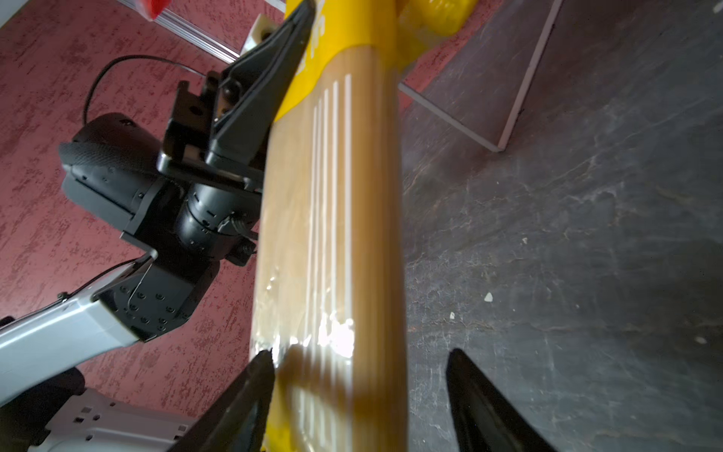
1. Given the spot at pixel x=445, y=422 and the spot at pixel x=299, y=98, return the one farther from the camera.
the spot at pixel x=445, y=422
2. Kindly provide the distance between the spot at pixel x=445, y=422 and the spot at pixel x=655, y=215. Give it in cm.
21.7 centimeters
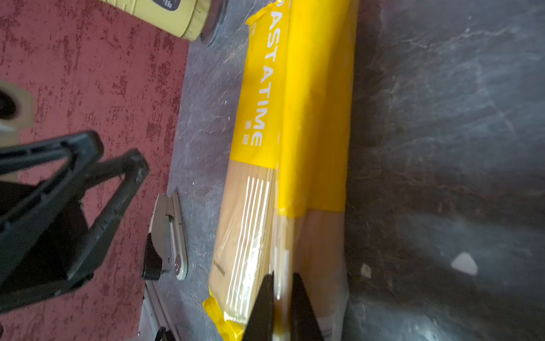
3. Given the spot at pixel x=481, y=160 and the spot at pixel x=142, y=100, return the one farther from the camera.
the spot at pixel x=142, y=100
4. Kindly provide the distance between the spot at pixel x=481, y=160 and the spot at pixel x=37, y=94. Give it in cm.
61.7 centimeters
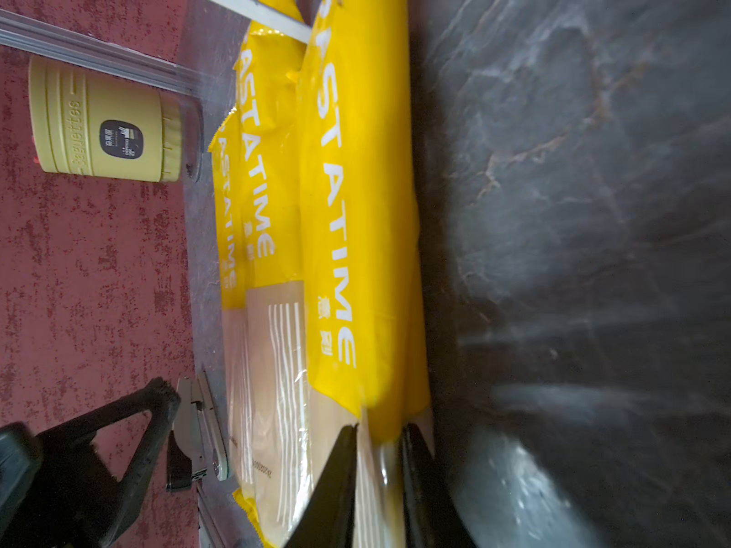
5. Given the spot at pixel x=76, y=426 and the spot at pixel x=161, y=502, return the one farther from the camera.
the spot at pixel x=161, y=502
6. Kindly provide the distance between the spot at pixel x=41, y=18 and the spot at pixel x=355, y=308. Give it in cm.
76.0 centimeters
